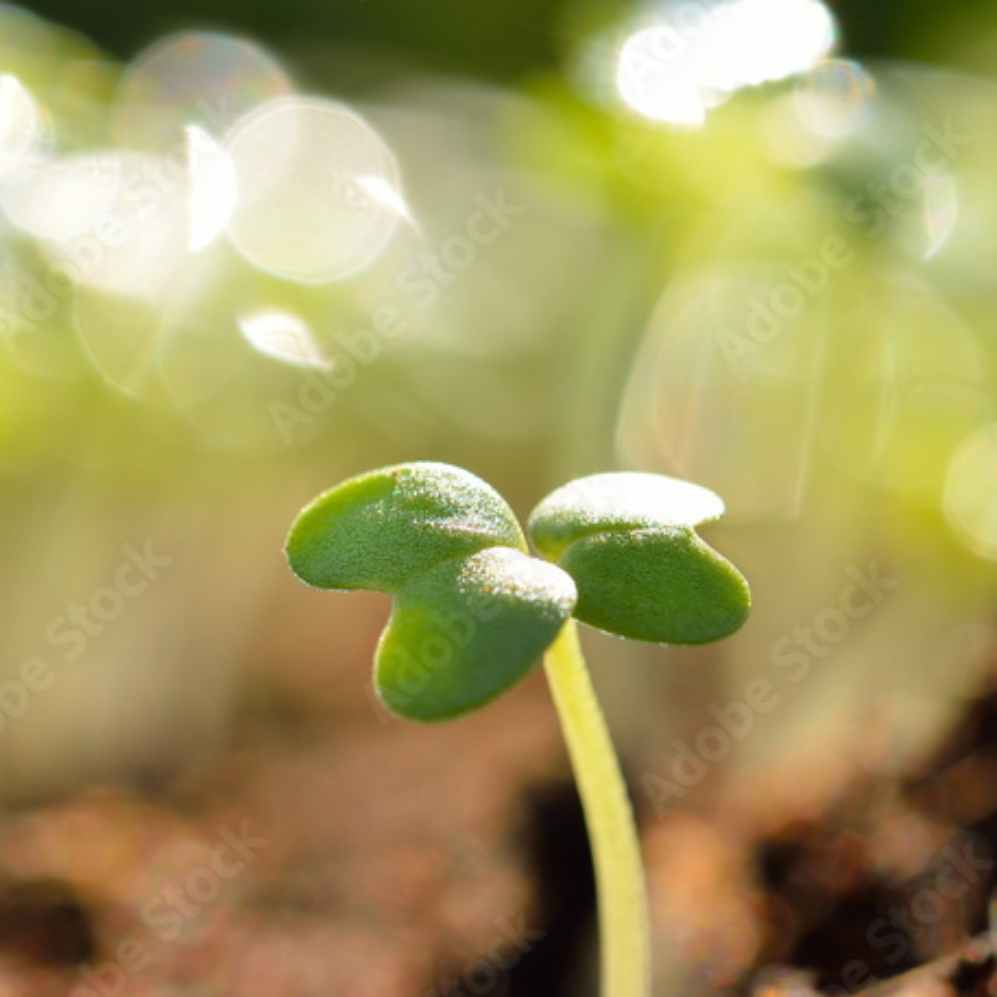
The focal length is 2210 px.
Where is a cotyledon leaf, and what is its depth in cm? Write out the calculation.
Location: (435, 583)
Endpoints: (341, 485), (524, 673)
Span in pixels = sqrt((524 - 341)^2 + (673 - 485)^2) = 262 px
True span: about 1.1 cm
Depth = focal length * true span / span in pixels = 2210 * 1.1 / 262 = 9.3 cm
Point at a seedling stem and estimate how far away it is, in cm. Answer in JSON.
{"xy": [605, 849], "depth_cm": 10.1}
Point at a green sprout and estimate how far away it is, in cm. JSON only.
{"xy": [531, 622], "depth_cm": 8.5}
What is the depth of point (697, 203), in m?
0.154
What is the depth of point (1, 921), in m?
0.165
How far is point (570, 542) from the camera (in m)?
0.093
